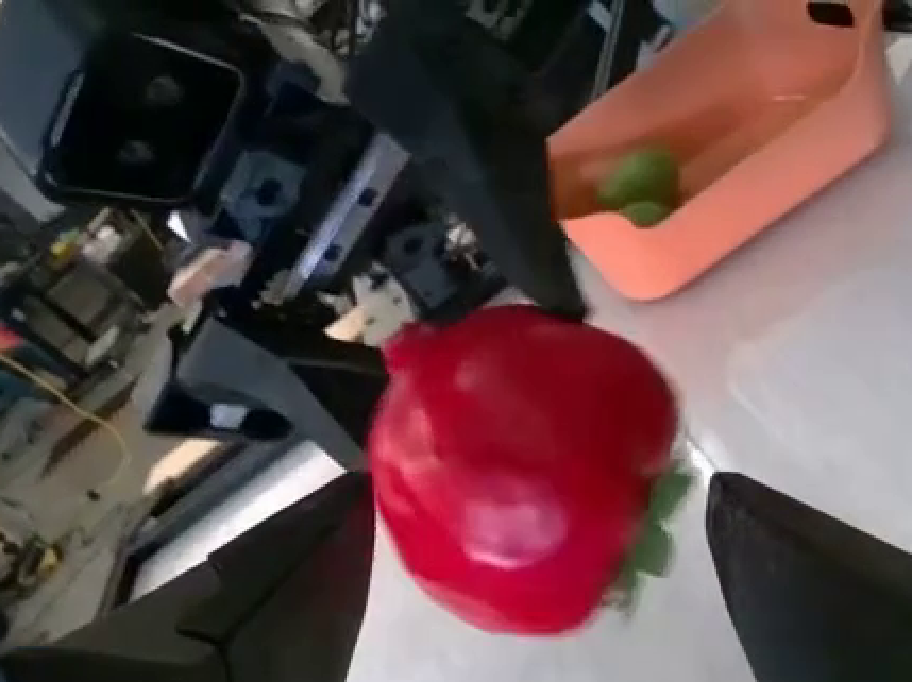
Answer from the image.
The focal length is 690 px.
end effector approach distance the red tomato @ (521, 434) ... 14 millimetres
